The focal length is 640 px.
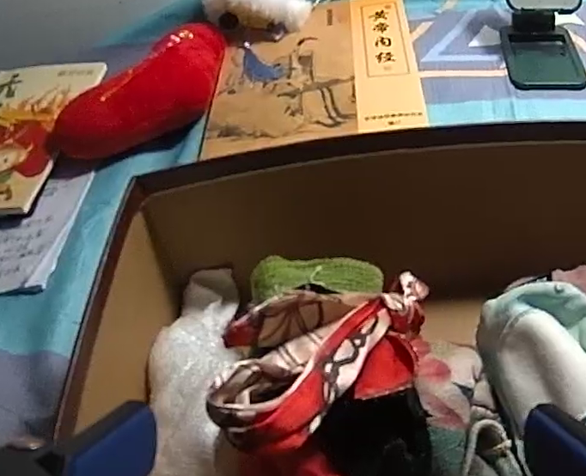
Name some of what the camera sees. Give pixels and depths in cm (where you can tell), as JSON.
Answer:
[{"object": "red patterned scarf", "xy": [321, 362], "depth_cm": 23.2}, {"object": "phone stand", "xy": [540, 21], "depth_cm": 54.6}, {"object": "mint garment", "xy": [562, 362], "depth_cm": 24.3}, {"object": "red chili plush", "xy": [141, 95], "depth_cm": 51.5}, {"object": "green knit", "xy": [314, 272]}]

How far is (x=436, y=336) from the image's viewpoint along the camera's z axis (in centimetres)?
35.2

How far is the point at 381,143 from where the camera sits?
318 mm

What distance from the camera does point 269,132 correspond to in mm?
497

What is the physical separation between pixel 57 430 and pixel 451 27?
0.521 metres

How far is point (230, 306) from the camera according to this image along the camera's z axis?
36.9 centimetres

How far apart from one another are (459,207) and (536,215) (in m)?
0.043

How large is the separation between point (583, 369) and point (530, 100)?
0.312 metres

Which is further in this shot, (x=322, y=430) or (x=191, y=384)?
(x=191, y=384)

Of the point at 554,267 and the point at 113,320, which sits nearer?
the point at 113,320

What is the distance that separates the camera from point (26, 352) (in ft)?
1.337

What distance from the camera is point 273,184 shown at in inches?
13.09

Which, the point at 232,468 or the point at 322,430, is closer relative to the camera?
the point at 322,430

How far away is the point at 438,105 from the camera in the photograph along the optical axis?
504mm

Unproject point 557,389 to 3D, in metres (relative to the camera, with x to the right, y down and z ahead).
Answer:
(0.106, 0.061, 0.237)

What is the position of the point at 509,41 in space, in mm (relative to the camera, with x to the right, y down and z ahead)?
(198, -184, 550)

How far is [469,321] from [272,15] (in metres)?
0.367

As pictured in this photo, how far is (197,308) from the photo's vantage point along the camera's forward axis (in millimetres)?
365
